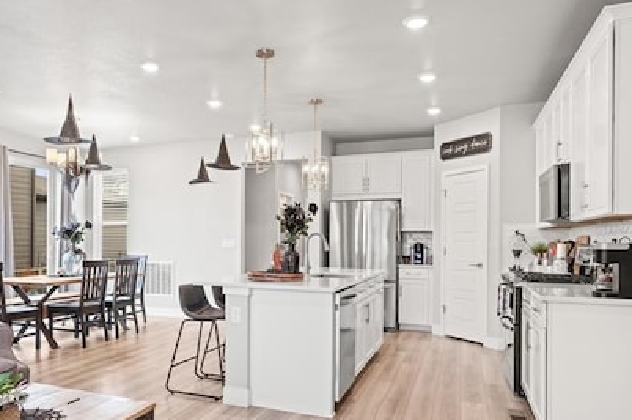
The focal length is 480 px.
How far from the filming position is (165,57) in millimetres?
4108

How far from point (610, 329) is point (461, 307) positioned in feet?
11.4

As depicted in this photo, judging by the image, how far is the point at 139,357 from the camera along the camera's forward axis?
4.77 meters

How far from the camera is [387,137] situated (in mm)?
7873

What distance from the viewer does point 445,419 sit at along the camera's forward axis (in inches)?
137

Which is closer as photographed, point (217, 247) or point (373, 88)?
point (373, 88)

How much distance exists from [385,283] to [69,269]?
4.41 m

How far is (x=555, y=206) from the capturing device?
4100 mm

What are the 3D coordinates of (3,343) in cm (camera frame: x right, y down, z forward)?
(-203, 87, 283)

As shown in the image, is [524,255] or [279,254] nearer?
[279,254]

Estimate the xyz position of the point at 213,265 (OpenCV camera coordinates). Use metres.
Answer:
(-1.67, 0.89, 7.54)

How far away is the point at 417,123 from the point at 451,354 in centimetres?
310

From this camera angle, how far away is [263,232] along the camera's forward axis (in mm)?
8243

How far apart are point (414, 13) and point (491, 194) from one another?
10.2 ft

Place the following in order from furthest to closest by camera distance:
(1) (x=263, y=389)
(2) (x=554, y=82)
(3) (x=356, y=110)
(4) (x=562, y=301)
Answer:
1. (3) (x=356, y=110)
2. (2) (x=554, y=82)
3. (1) (x=263, y=389)
4. (4) (x=562, y=301)

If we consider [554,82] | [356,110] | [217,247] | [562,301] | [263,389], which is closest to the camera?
[562,301]

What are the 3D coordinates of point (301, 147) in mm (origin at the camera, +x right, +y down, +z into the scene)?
(-255, -912, 7201)

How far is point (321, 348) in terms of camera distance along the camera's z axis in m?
3.41

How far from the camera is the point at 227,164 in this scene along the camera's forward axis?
457 centimetres

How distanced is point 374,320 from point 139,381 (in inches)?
94.6

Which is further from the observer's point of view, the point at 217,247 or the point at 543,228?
the point at 217,247

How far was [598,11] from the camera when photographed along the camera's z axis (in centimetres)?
367

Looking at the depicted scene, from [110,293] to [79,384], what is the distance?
265cm
